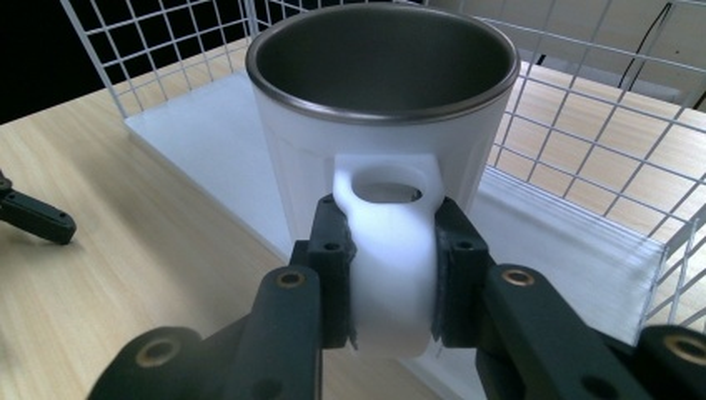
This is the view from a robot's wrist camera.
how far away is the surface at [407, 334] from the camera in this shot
The camera is 8.1 cm from the surface at [407, 334].

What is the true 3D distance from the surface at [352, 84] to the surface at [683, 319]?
Just about 21.9 cm.

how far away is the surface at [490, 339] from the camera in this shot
I'd say 7.2 cm.

